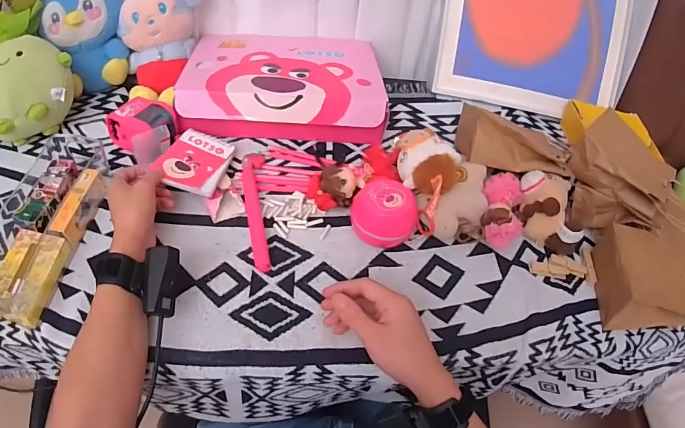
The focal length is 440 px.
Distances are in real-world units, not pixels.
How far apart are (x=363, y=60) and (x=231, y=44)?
0.228 meters

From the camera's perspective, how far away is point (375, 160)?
0.578 metres

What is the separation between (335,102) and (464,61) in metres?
0.290

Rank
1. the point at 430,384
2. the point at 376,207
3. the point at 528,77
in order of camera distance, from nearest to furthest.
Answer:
the point at 430,384 < the point at 376,207 < the point at 528,77

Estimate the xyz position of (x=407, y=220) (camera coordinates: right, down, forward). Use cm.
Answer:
(7.7, 0.8, 52.3)

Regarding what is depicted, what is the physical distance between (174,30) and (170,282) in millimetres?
440

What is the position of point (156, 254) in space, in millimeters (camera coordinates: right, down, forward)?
(-182, 42, 404)

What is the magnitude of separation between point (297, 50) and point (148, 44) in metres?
0.252

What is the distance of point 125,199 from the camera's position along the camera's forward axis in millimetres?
442

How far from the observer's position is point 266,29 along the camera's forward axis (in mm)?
727

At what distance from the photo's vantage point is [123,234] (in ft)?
1.389

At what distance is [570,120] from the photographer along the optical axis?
71.8cm

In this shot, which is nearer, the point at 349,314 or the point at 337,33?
the point at 349,314

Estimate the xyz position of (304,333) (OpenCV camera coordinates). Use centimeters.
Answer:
(-3.9, 12.5, 44.7)

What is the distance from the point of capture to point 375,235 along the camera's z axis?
1.711ft

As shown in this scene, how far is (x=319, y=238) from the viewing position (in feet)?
1.741

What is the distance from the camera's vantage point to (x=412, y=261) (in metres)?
0.526

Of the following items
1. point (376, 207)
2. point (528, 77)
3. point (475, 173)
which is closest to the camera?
point (376, 207)

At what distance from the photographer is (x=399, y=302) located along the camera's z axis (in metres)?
0.414

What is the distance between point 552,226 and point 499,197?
0.274 ft

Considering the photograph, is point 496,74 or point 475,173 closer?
point 475,173

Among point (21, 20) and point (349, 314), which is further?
point (21, 20)

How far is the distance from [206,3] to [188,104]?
226 mm
